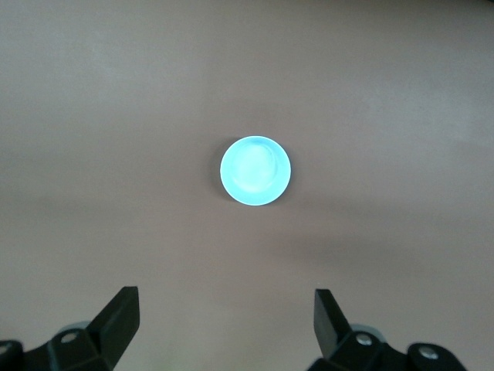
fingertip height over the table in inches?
15.6 inches
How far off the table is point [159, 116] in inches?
0.0 inches
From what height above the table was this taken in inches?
21.4 inches
